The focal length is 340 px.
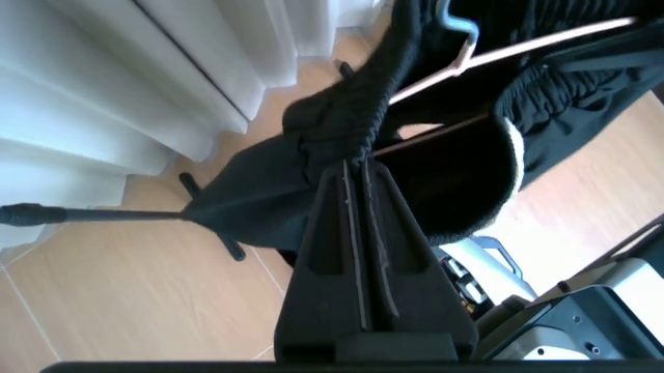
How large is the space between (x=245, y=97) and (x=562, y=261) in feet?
4.211

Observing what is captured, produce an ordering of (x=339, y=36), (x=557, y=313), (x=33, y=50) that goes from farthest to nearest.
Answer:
1. (x=339, y=36)
2. (x=33, y=50)
3. (x=557, y=313)

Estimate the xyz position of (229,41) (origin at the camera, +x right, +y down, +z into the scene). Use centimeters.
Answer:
(-27.9, -40.9, 94.5)

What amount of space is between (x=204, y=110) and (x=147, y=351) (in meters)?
0.914

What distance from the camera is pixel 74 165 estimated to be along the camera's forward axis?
1.077 meters

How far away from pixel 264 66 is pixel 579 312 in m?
1.107

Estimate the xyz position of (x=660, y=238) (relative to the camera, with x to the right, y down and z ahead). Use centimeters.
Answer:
(36.3, 5.7, 36.8)

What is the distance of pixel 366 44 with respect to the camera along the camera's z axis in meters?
1.359

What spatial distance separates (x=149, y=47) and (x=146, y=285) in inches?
35.84

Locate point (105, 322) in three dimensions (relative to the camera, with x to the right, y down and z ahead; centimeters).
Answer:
(-84.7, 51.4, 126.8)

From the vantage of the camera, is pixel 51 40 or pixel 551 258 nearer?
pixel 51 40

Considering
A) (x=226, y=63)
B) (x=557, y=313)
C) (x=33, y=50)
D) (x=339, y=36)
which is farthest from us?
(x=339, y=36)

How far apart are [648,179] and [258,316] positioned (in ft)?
5.011

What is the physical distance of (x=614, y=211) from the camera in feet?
4.039

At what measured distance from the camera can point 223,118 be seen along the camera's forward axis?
3.985 feet

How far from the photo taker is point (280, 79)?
4.167 ft

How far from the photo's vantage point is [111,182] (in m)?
1.270

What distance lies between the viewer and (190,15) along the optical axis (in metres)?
0.735

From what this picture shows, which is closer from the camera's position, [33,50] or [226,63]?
[33,50]

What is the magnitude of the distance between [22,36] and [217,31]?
0.396m

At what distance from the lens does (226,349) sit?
1.227 m

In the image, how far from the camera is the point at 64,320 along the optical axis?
127.6cm

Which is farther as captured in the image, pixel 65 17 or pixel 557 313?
pixel 65 17
